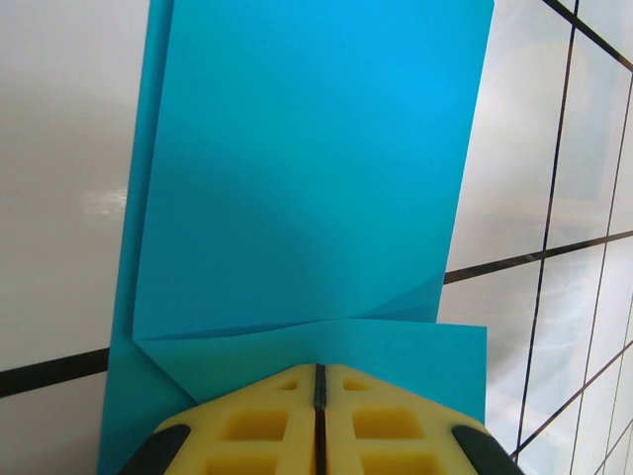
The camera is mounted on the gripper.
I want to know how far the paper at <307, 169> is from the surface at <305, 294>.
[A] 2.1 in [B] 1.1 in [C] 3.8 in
B
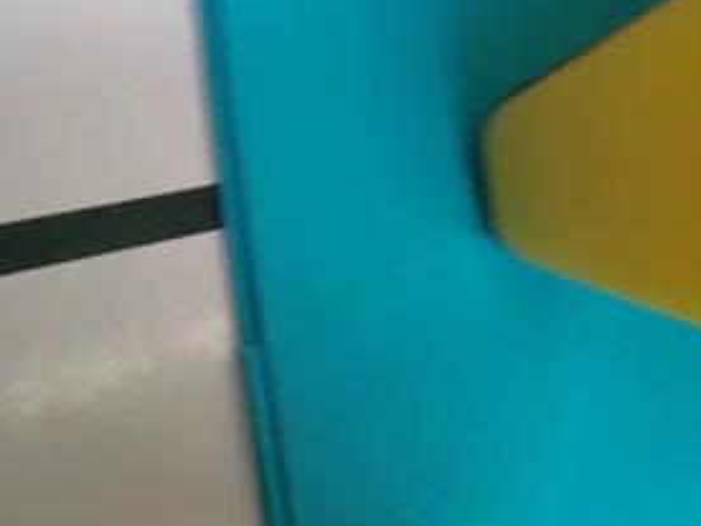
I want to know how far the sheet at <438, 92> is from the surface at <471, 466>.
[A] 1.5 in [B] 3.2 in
A
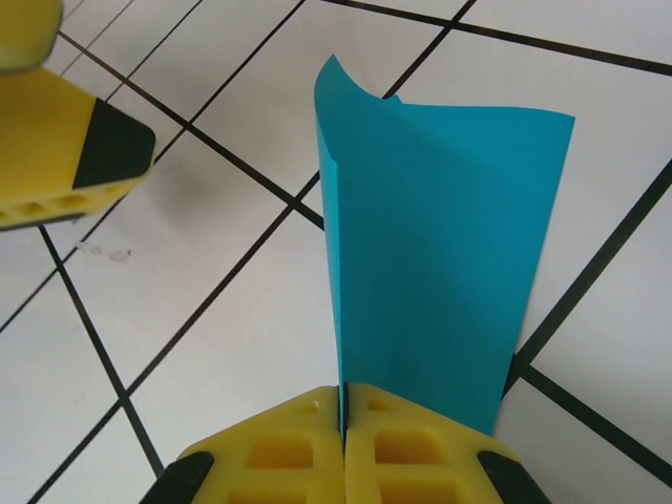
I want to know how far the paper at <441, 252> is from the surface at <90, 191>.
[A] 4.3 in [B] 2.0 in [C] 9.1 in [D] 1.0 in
A
